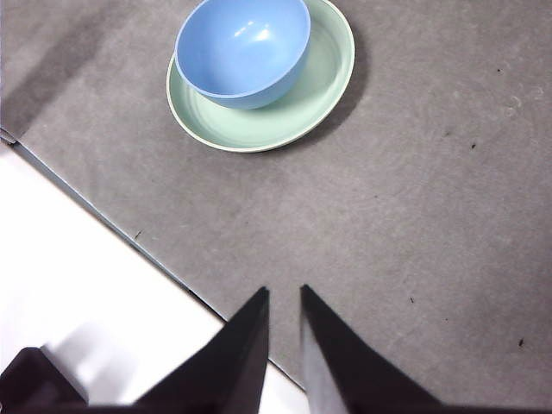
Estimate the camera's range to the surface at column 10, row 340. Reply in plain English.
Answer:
0.381 metres from the camera.
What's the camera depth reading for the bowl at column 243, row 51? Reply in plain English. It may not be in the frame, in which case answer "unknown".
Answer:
Roughly 0.422 metres.
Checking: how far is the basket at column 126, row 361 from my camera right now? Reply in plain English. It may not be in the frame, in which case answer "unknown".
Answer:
unknown
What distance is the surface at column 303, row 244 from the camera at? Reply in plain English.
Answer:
It's about 0.348 metres away.
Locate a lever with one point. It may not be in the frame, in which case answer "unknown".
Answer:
unknown
